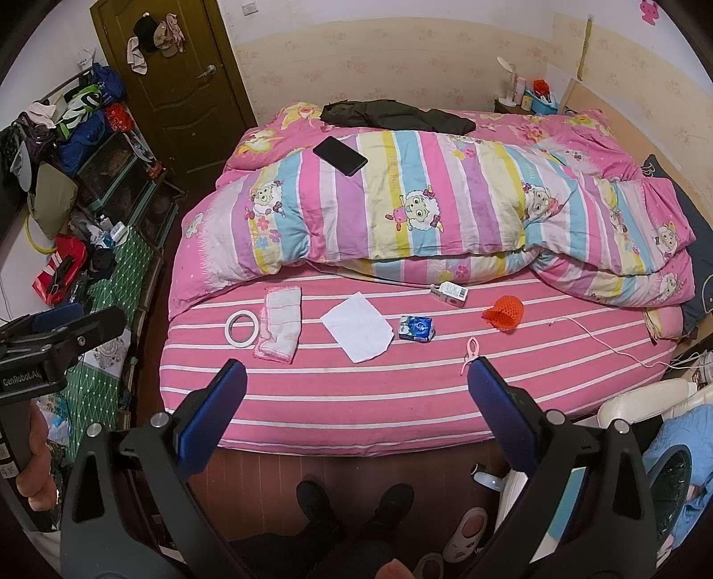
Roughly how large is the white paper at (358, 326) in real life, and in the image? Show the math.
Physical size: about 16.2 cm
Edges: (340, 303), (380, 354)
Apparent size = sqrt((380 - 340)^2 + (354 - 303)^2) = 65 px
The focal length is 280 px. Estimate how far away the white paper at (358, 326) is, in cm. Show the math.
Depth = focal length * physical size / apparent size = 280 * 16.2 / 65 = 69.8 cm
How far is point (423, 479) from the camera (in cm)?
81.9
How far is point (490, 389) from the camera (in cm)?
9.6
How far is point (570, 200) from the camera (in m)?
0.540
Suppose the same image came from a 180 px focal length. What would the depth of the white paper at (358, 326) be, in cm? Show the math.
Depth = focal length * physical size / apparent size = 180 * 16.2 / 65 = 44.9 cm
